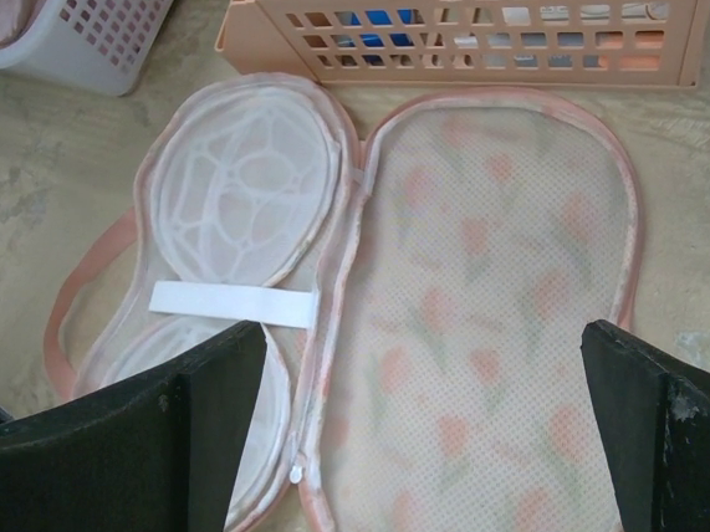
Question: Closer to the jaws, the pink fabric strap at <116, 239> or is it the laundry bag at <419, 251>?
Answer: The laundry bag

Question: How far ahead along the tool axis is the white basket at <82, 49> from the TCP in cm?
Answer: About 29.5 centimeters

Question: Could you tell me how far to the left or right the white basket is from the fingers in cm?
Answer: 25.3 centimeters to the left

